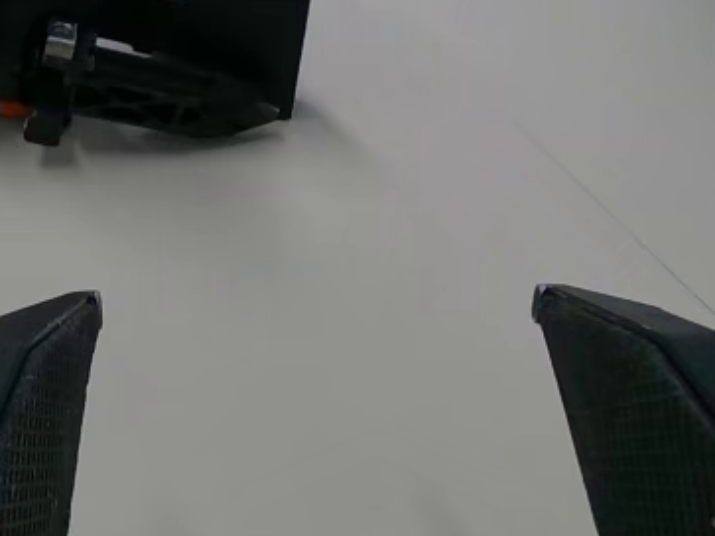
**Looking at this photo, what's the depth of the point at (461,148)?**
Roughly 11.7 inches

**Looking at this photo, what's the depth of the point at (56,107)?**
Roughly 9.3 inches

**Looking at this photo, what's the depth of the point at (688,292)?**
Roughly 10.8 inches

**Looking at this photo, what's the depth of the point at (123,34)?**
Roughly 9.9 inches

